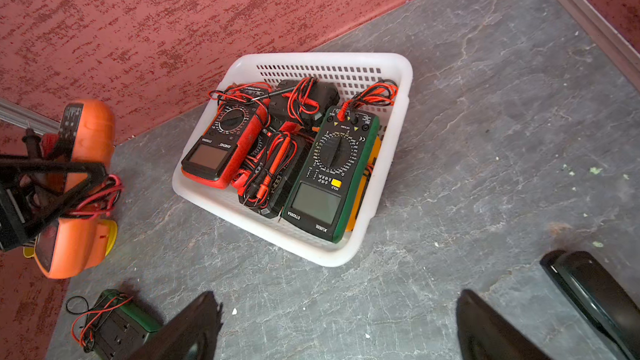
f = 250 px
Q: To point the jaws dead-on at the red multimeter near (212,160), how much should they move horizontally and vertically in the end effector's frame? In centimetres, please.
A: left: 18.9 centimetres and down: 7.3 centimetres
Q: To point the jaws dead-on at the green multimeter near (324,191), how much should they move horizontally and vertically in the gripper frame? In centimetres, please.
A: left: 1.4 centimetres and down: 8.2 centimetres
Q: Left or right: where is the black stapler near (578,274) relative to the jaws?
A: right
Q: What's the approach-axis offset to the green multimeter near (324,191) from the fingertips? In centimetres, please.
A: 21.1 centimetres
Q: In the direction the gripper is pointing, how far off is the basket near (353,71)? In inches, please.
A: 12.8 inches
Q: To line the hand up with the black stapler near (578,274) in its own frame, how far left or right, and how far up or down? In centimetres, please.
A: right: 22.4 centimetres and down: 9.4 centimetres
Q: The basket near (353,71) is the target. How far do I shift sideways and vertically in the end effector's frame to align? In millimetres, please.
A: right: 27 millimetres and up: 43 millimetres
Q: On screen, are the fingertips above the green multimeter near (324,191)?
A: no
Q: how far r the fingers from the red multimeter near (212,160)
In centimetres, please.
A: 34.3 centimetres
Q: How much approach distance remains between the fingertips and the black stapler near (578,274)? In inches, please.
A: 3.9 inches
